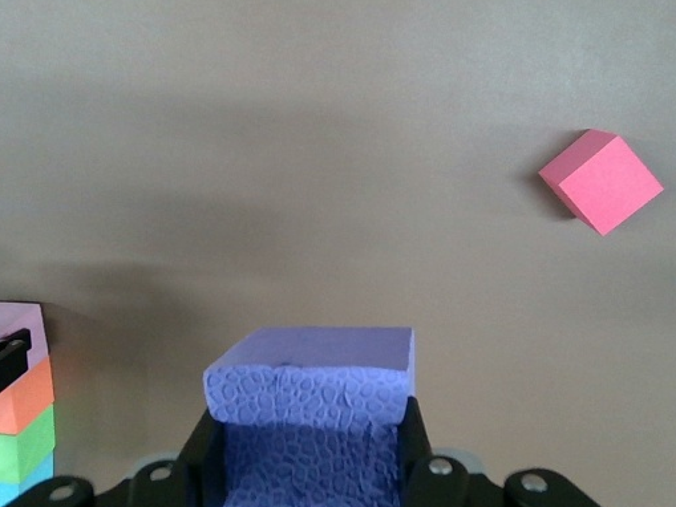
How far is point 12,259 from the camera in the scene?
1.764ft

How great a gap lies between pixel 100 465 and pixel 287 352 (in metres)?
0.567

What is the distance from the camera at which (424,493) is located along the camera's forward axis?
0.349 feet

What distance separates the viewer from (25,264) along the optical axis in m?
0.538

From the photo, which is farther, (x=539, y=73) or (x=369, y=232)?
(x=369, y=232)

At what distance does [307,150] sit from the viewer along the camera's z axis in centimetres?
47.4

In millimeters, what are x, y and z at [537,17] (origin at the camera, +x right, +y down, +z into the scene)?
(169, -200, 421)

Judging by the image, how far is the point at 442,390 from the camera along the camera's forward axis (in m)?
0.538

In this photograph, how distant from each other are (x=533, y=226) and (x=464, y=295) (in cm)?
9.3

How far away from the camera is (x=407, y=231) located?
48.9cm

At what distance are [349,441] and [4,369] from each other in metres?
0.444

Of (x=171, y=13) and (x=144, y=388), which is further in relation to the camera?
(x=144, y=388)

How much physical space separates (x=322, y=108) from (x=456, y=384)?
30.9 centimetres

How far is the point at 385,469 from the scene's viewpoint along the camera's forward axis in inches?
5.42

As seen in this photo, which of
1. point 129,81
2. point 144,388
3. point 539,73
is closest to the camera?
point 539,73

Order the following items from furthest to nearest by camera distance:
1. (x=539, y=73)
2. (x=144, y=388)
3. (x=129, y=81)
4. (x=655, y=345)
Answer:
1. (x=144, y=388)
2. (x=655, y=345)
3. (x=129, y=81)
4. (x=539, y=73)

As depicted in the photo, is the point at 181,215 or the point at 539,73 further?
the point at 181,215

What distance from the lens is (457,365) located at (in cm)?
52.8

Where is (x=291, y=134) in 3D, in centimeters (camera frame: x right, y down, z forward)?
(-4.3, -11.0, 47.1)

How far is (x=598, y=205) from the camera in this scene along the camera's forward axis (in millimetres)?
407

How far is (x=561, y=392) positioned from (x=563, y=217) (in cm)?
18.6

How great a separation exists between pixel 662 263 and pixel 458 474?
458 millimetres

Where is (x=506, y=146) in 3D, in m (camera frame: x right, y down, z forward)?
(0.152, -0.097, 0.456)
